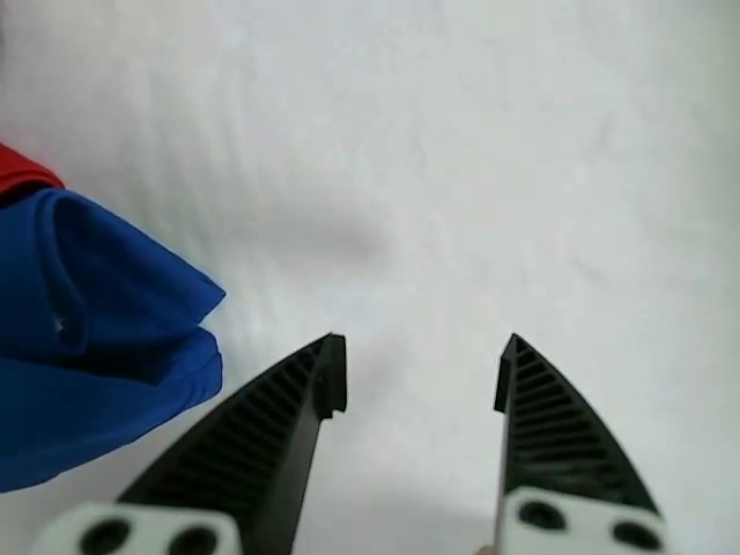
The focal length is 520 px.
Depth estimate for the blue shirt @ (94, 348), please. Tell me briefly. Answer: The depth of the blue shirt @ (94, 348) is 14.9 cm.
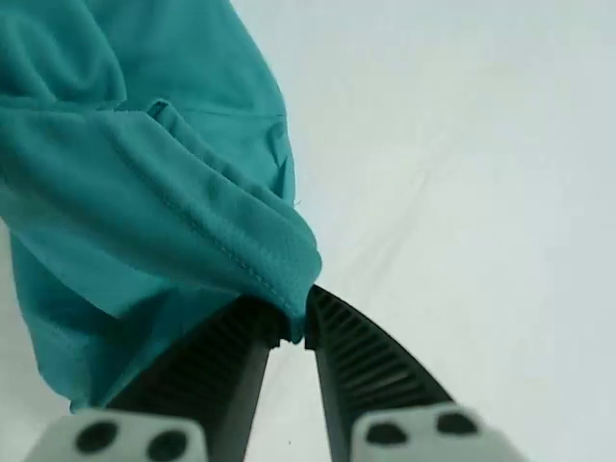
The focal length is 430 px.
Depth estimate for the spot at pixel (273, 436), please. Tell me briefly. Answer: The depth of the spot at pixel (273, 436) is 24.1 cm.
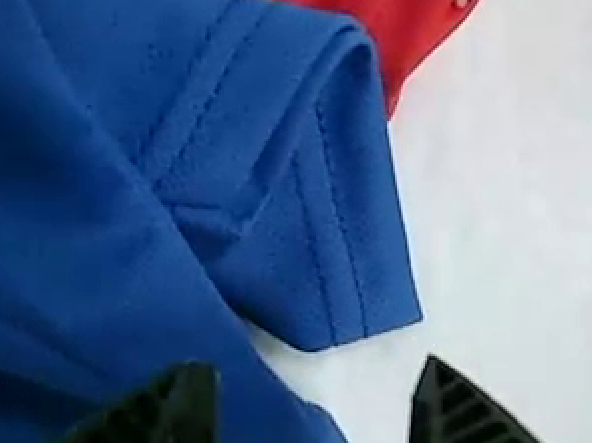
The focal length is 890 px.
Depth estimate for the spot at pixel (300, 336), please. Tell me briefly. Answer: The depth of the spot at pixel (300, 336) is 17.2 cm.
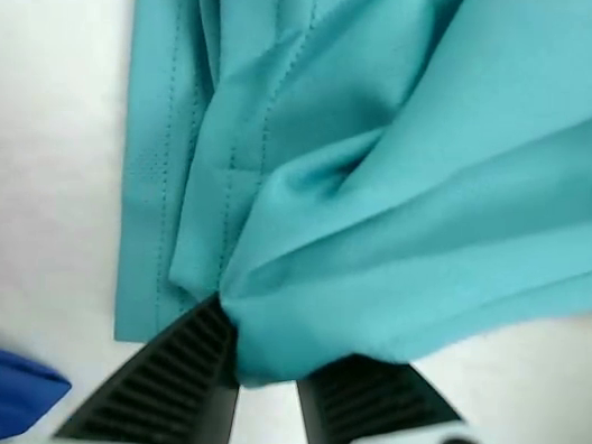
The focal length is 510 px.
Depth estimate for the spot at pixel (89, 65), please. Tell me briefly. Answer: The depth of the spot at pixel (89, 65) is 13.8 cm.
